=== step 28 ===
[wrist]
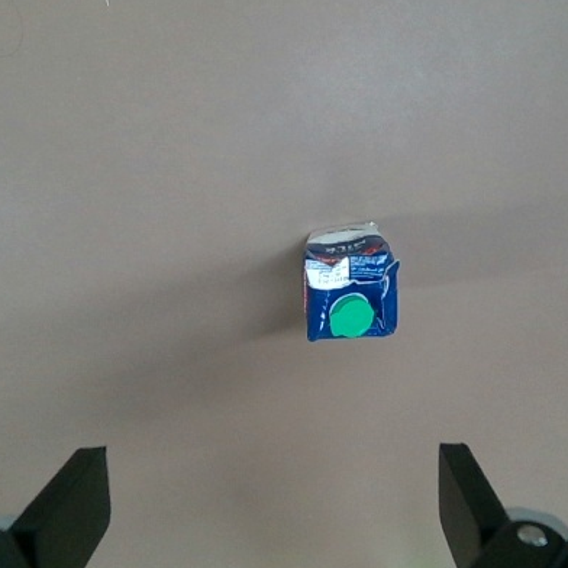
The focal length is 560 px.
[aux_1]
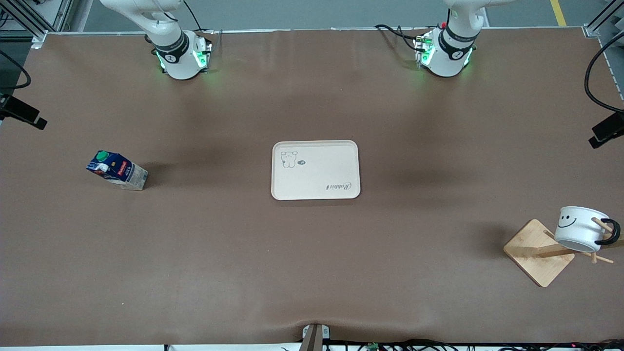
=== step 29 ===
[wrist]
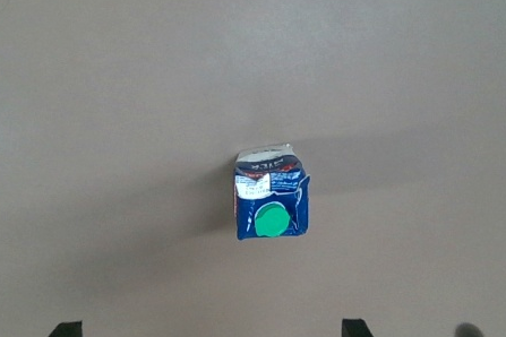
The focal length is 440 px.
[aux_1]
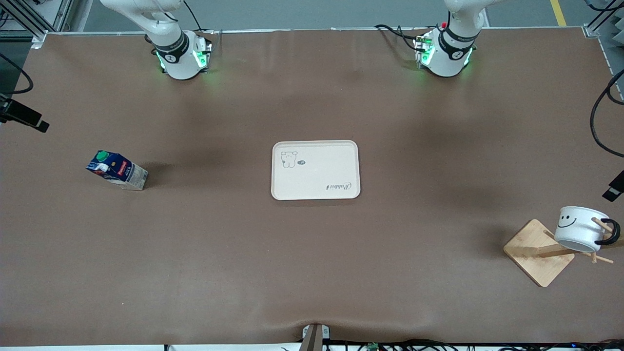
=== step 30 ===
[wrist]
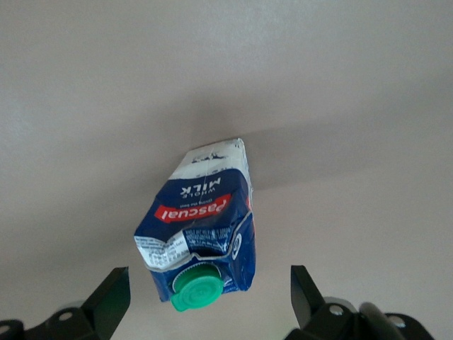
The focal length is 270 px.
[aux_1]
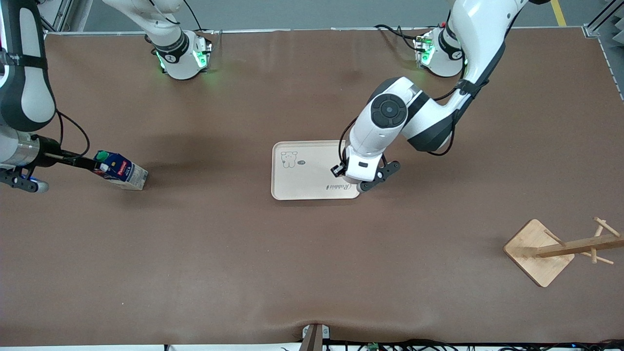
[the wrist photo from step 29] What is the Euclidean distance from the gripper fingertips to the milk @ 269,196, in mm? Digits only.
252

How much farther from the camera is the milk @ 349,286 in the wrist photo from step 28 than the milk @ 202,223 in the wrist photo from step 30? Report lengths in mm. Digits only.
246

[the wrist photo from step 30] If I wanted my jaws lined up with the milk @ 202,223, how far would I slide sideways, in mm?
5 to the left

